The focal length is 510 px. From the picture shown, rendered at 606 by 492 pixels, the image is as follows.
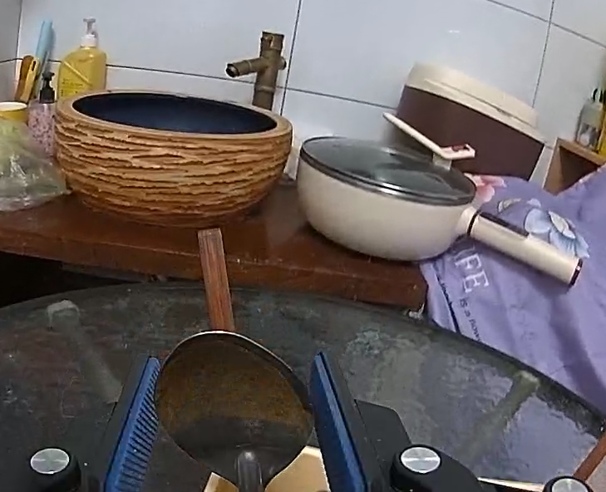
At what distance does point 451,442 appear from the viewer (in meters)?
0.424

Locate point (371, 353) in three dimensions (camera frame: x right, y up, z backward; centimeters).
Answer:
(7.5, -11.5, -53.8)

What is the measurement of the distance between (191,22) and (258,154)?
44.6cm

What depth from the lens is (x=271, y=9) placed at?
97.0 cm

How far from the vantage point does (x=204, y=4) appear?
3.109ft

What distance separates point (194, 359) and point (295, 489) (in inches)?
3.49

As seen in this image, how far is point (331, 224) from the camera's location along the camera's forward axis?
73.4 cm

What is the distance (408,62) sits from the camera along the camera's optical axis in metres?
1.051

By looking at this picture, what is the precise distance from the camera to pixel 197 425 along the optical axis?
132 millimetres

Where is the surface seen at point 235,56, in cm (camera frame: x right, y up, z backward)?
(-13.3, 39.2, -100.2)

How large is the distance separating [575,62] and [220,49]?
2.840 ft

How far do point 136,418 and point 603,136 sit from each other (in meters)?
1.223

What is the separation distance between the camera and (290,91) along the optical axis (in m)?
1.046

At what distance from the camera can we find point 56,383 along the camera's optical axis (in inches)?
15.25

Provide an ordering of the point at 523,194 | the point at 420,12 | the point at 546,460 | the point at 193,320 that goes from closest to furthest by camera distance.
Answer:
the point at 546,460, the point at 193,320, the point at 523,194, the point at 420,12

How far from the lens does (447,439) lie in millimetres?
427

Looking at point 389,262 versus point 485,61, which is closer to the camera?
point 389,262

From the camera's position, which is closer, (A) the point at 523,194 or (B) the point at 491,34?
(A) the point at 523,194

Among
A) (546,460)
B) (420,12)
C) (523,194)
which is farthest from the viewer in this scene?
(420,12)

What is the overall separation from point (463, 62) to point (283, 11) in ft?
1.378

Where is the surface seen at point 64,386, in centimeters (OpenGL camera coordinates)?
(-19.9, -12.1, -38.8)

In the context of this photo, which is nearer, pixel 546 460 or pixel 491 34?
pixel 546 460

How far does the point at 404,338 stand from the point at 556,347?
11.02 inches
